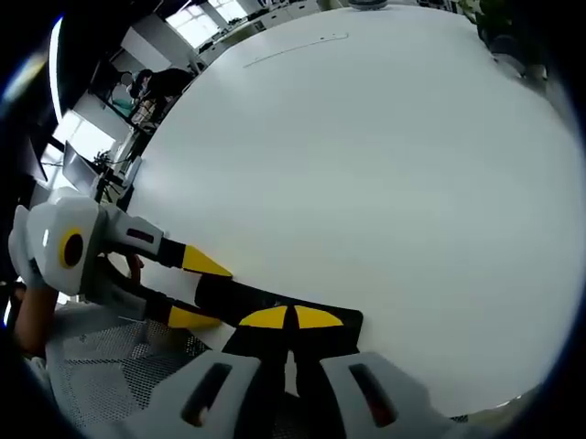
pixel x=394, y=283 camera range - 11.2 cm
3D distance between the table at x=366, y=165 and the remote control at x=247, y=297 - 14.8 cm
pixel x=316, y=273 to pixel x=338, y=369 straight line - 9.2 cm
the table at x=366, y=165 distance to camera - 15.1 cm
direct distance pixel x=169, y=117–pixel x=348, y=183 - 75.6 cm
